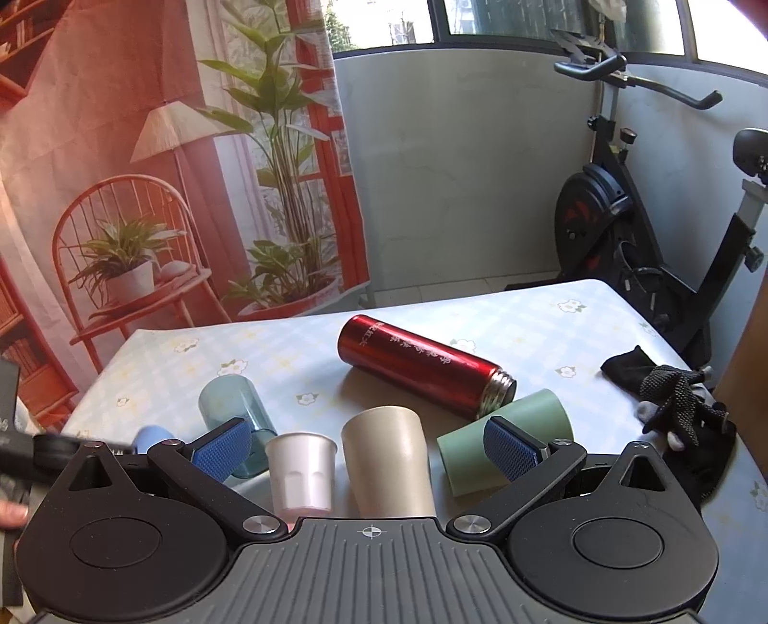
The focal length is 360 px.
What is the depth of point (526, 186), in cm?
122.7
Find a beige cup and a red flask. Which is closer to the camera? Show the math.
Beige cup: at (385, 445), depth ≈ 25.8 cm
Red flask: at (473, 386), depth ≈ 30.7 cm
Depths: 25.8 < 30.7
Answer: beige cup
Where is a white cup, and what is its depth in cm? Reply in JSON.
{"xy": [302, 460], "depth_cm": 26.6}
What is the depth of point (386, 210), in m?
1.30
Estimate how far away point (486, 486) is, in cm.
25.3
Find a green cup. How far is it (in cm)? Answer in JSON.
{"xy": [540, 414], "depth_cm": 24.5}
